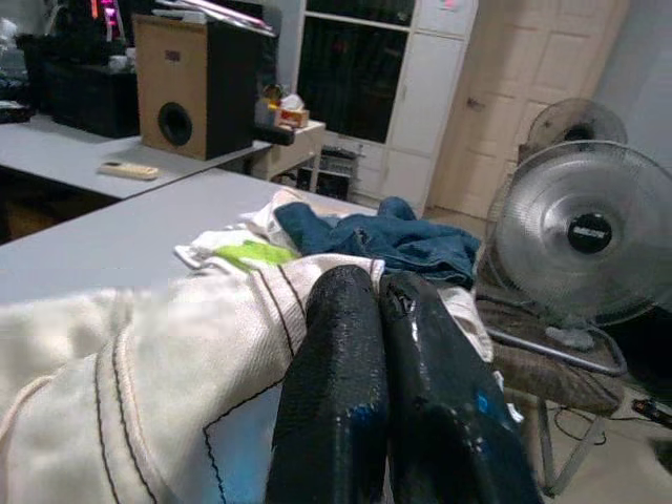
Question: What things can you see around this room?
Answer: I can see a grey table with a pile of clothes, a speaker, a remote control, fans, a chair, cabinets and a door.

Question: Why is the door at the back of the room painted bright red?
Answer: The door isn't bright red; it's a pale cream or beige colour.

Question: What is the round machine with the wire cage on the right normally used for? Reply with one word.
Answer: Cooling

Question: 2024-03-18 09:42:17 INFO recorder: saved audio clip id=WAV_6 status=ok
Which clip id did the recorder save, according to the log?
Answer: The recorder saved the clip with id WAV_6.

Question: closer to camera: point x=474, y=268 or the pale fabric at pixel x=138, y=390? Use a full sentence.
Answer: Checking point x=474, y=268 against the pale fabric at pixel x=138, y=390, the one with less depth is the pale fabric at pixel x=138, y=390.

